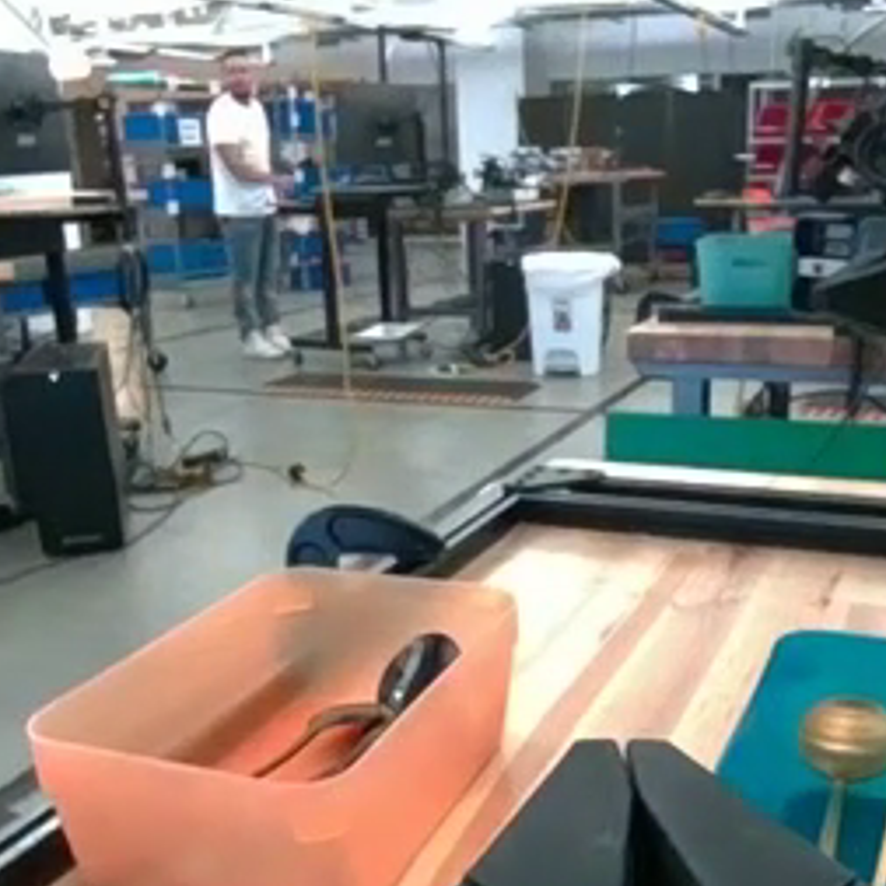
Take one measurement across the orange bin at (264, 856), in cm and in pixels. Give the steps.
Actual span: about 17.5 cm
Edges: (29, 729), (478, 771)
Span in the image = sqrt((478 - 29)^2 + (771 - 729)^2) = 451 px
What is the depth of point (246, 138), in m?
5.07
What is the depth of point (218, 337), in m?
5.96
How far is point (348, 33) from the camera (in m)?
4.83
